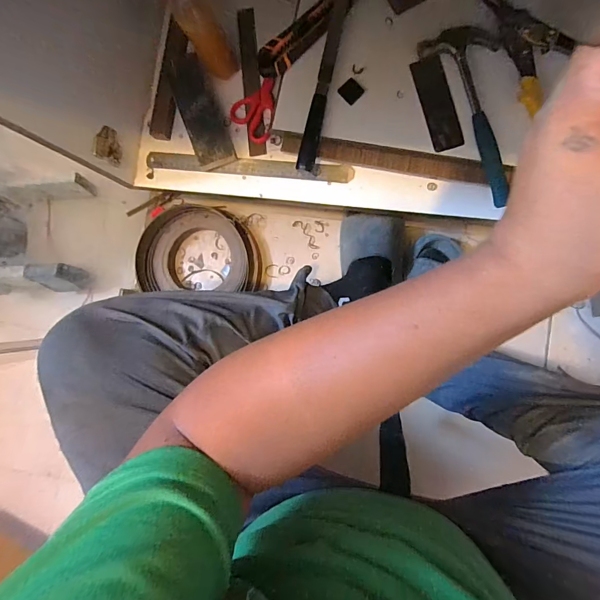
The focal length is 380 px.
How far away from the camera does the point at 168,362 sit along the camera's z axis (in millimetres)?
455

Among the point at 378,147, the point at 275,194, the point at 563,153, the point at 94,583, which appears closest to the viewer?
the point at 563,153

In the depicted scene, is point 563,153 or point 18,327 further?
point 18,327

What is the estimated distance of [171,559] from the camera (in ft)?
0.633

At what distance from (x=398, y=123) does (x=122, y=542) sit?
55.4cm

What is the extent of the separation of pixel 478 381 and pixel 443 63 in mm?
445

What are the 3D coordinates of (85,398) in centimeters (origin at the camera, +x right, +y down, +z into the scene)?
(-22.5, 10.3, 42.1)

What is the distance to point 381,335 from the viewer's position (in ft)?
0.660

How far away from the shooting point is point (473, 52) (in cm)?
48.7

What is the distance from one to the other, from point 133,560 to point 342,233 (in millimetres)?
587

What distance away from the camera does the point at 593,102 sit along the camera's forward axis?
147 millimetres

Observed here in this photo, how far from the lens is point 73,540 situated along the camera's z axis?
0.658 ft

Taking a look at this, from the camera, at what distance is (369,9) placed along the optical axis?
20.95 inches

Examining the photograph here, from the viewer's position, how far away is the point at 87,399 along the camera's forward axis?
1.379 feet

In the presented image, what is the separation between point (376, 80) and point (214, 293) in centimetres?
38.4

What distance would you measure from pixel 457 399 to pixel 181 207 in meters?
0.605

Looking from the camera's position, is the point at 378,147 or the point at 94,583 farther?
the point at 378,147

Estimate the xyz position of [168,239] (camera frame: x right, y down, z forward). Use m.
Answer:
(-0.261, -0.122, 0.773)

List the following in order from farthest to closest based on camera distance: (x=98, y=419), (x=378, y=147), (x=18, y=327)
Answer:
1. (x=18, y=327)
2. (x=378, y=147)
3. (x=98, y=419)

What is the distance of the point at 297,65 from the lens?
544 mm

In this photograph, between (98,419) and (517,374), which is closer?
(98,419)

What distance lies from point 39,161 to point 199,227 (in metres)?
0.485

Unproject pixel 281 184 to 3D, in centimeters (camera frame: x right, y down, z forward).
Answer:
(-2.8, -18.6, 60.8)
